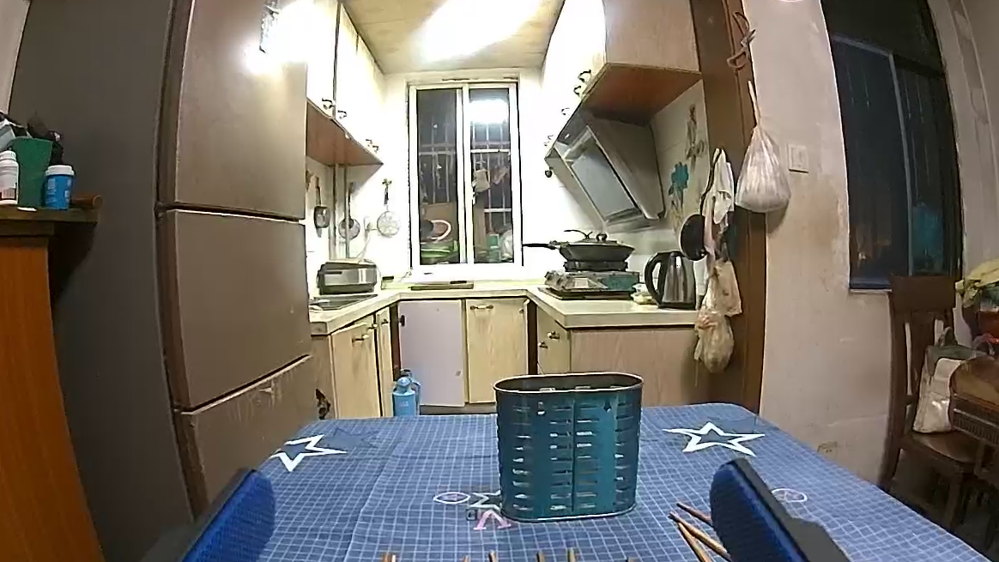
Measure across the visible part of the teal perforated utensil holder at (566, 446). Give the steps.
Real size ≈ 15.0 cm
Edge pixels: (496, 443), (639, 452)
Size in pixels = sqrt((639 - 496)^2 + (452 - 443)^2) = 143 px
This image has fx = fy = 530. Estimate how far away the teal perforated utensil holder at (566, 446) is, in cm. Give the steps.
Distance = focal length * real size / size in pixels = 530 * 15.0 / 143 = 55.6 cm
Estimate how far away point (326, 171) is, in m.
3.306
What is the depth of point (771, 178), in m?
1.366
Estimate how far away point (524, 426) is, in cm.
51.1
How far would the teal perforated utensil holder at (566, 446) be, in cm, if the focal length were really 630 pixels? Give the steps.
Distance = focal length * real size / size in pixels = 630 * 15.0 / 143 = 66.1 cm
